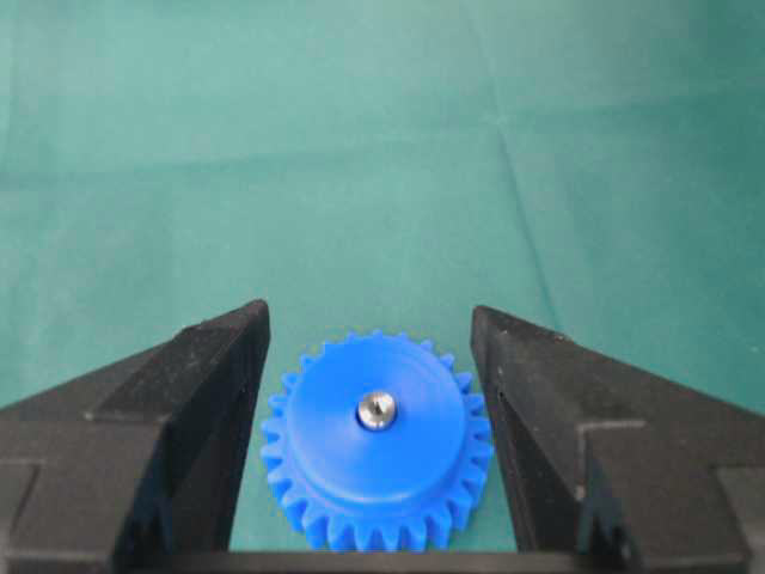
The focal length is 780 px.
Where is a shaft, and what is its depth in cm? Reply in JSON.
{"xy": [375, 410], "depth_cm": 25.1}
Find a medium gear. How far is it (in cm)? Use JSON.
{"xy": [378, 449], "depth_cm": 24.6}
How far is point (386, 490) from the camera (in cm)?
23.9
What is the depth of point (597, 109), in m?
0.38
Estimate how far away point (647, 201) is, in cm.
35.1
